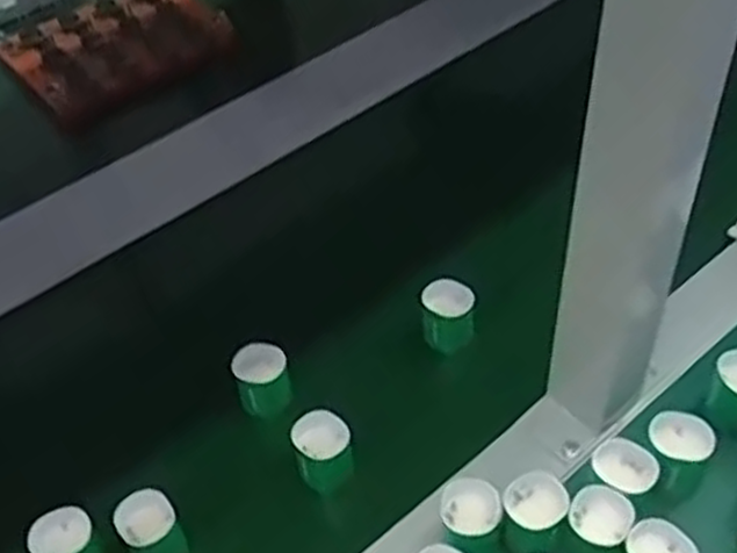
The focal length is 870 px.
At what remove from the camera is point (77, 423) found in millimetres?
784

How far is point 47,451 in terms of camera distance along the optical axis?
780 mm

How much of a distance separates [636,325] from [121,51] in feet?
1.82

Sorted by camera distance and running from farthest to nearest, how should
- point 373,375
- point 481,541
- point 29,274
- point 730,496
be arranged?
point 29,274 > point 373,375 > point 730,496 > point 481,541

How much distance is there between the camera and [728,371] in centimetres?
46.3

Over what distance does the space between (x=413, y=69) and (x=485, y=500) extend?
17.79 inches

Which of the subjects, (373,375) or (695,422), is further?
(373,375)

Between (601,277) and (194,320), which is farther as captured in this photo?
(194,320)

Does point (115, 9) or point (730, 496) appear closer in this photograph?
point (730, 496)

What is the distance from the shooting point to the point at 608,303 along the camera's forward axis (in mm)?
439

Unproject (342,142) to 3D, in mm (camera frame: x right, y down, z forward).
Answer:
(-20, -105, 680)

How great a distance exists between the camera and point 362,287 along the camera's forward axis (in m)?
0.71

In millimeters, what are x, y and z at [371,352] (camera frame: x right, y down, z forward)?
(3, 63, 722)

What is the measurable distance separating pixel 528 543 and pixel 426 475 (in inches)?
11.95

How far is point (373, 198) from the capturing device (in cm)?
68.3

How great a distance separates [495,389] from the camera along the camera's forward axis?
673 mm

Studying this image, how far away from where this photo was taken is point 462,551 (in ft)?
1.32

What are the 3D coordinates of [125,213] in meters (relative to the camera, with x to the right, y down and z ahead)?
(-0.234, -0.061, 0.833)

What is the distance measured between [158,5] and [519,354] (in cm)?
49.1

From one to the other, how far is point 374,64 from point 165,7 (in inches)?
8.75

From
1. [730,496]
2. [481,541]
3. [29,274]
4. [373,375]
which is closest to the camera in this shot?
[481,541]

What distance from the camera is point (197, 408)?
78.4 centimetres

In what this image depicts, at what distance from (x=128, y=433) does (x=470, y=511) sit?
0.46 metres
